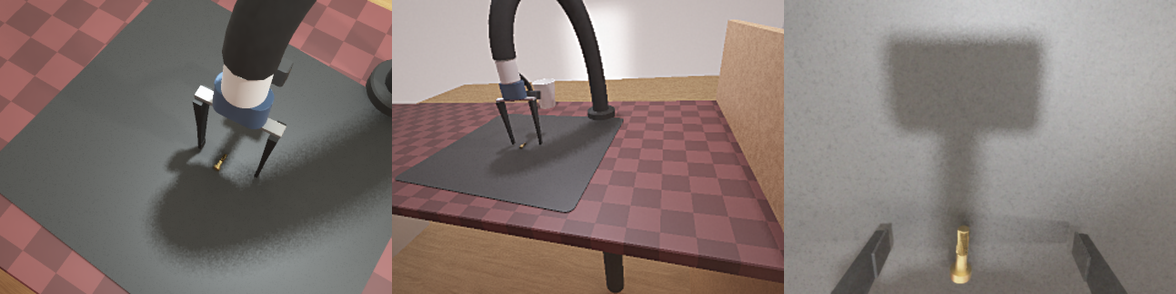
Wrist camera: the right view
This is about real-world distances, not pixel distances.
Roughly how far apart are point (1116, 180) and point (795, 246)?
5.57 inches

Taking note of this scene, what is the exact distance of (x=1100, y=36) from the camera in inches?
3.65

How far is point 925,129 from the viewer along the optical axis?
0.104 metres

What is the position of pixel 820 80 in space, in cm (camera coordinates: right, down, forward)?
(-5.7, -2.4, 9.8)

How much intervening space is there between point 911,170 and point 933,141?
0.050 feet

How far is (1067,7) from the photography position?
0.090 m

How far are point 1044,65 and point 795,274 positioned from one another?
0.469ft

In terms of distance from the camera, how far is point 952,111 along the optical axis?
0.102 meters

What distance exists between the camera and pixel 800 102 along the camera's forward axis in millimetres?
101

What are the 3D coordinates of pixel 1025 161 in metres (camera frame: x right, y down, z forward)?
(0.018, 0.006, 0.108)

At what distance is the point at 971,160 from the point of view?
108 mm

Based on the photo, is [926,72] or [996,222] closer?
[926,72]

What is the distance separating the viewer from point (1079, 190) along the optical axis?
0.112 metres

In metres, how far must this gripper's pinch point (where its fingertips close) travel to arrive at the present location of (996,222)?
0.010

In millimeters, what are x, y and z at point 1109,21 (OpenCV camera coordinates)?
(43, -42, 91)

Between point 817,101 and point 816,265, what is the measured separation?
77mm

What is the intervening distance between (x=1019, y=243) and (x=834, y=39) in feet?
0.351

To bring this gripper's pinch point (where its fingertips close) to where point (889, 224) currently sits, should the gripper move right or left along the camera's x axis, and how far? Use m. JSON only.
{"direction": "left", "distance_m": 0.040}

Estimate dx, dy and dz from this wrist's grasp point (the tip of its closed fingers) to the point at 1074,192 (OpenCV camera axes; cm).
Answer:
(3.8, -2.0, -0.1)

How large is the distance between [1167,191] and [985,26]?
3.85 inches

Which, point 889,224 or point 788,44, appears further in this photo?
point 889,224

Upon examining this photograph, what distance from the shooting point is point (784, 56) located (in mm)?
95

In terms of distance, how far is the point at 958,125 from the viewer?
10.3 centimetres
